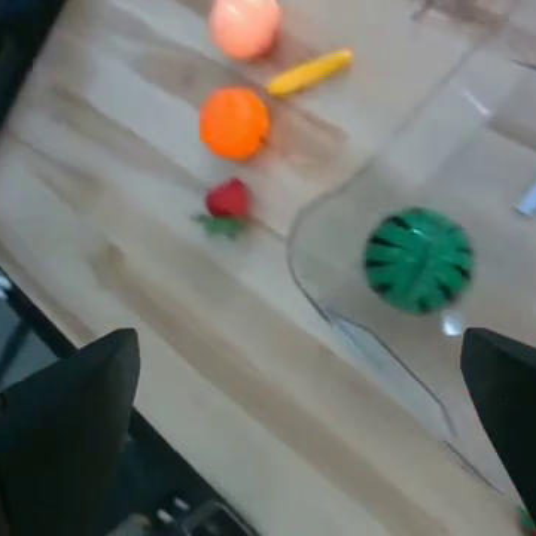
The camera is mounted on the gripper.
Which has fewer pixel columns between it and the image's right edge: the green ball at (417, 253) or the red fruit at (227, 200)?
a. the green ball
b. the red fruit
a
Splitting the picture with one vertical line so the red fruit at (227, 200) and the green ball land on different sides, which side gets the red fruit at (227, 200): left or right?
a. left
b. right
a
